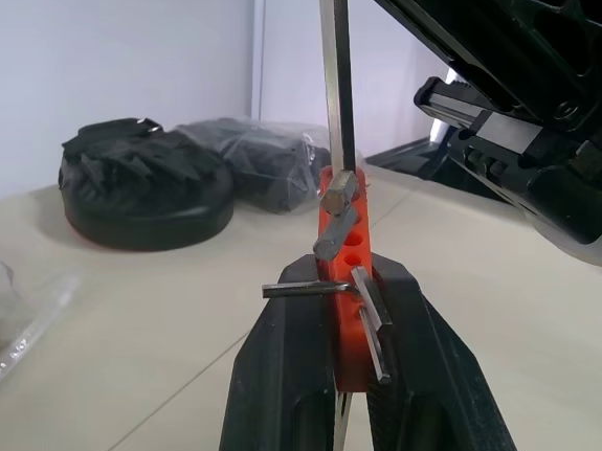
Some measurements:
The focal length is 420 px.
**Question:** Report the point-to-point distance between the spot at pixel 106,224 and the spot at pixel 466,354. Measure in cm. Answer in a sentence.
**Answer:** The straight-line distance between the spot at pixel 106,224 and the spot at pixel 466,354 is 41.8 centimetres.

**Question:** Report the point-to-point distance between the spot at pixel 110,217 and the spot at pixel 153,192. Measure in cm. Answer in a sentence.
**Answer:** The straight-line distance between the spot at pixel 110,217 and the spot at pixel 153,192 is 4.9 centimetres.

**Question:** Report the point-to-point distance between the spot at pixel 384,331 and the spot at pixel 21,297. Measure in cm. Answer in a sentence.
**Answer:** The straight-line distance between the spot at pixel 384,331 and the spot at pixel 21,297 is 34.3 centimetres.

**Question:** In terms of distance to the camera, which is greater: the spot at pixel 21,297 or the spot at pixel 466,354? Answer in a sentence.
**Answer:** Ranking the spot at pixel 21,297 and the spot at pixel 466,354 by depth, the farther comes out as the spot at pixel 21,297.

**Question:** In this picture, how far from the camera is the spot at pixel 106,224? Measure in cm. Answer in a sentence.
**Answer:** Along the camera's viewing axis, the spot at pixel 106,224 is 41.8 centimetres out.

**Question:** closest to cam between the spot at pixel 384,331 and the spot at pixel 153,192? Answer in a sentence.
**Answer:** In the depth comparison of the spot at pixel 384,331 and the spot at pixel 153,192, the closer one is the spot at pixel 384,331.

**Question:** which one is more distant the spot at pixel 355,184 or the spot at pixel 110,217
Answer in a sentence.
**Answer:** Ranking the spot at pixel 355,184 and the spot at pixel 110,217 by depth, the farther comes out as the spot at pixel 110,217.

